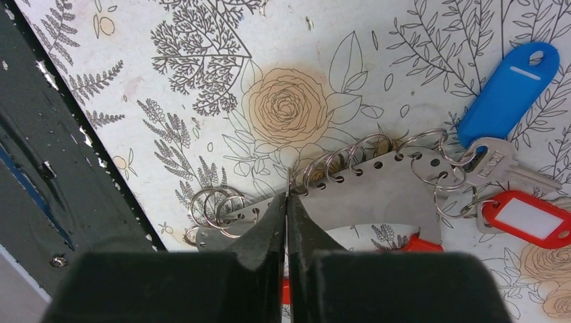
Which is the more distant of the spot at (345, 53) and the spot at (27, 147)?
the spot at (27, 147)

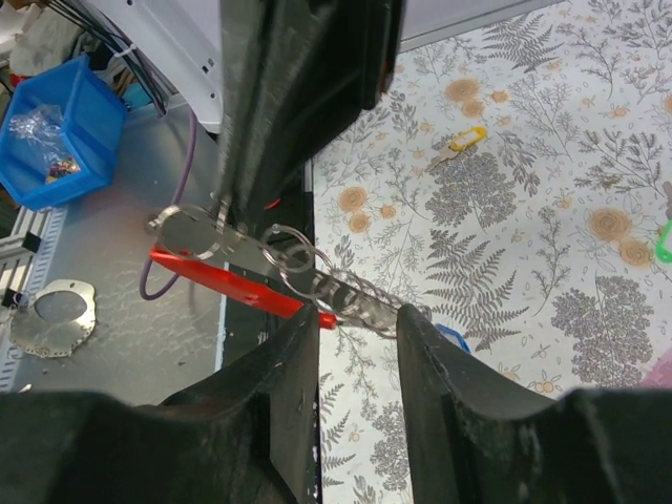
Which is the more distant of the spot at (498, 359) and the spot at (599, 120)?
the spot at (599, 120)

